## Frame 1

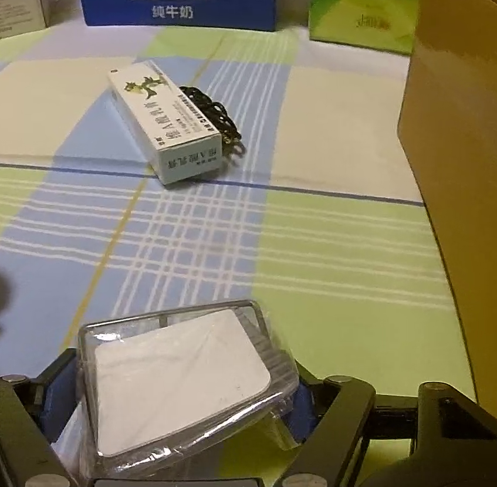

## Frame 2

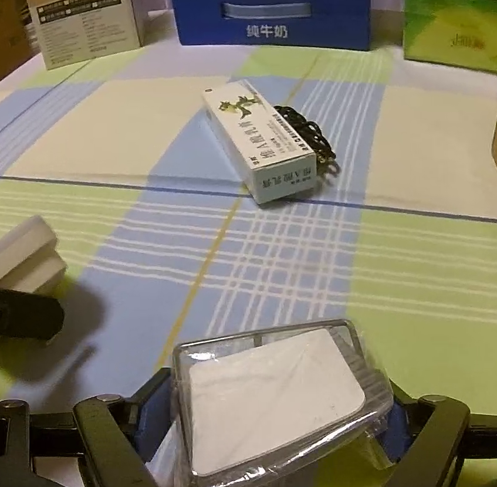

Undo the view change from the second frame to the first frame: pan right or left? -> left
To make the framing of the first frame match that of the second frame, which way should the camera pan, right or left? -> left
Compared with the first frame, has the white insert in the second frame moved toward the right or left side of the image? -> right
